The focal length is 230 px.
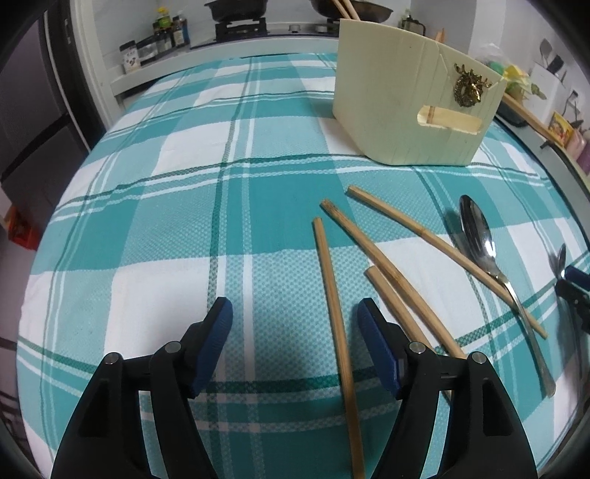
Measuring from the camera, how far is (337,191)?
16.5 cm

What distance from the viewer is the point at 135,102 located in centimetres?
33.9

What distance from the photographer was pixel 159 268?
130mm

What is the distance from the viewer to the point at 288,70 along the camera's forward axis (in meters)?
0.36

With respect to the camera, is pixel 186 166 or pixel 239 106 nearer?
pixel 186 166

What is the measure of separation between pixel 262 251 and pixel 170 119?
264 millimetres

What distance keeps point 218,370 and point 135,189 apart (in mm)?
176

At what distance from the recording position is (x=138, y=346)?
102mm

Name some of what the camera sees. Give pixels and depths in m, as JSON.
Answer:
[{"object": "teal plaid tablecloth", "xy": [166, 221], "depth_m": 0.151}]

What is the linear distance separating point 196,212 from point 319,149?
121mm

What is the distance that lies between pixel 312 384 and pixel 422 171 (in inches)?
7.81

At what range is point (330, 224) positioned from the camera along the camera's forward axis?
148mm

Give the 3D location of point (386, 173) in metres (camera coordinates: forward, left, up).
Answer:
(0.176, -0.080, 0.060)

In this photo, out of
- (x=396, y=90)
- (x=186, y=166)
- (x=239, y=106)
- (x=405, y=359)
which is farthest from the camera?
(x=239, y=106)

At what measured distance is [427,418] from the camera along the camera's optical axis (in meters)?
0.04

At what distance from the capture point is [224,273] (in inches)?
5.08

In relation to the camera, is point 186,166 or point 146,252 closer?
point 146,252

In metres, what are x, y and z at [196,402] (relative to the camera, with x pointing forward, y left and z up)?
(0.088, 0.050, -0.082)
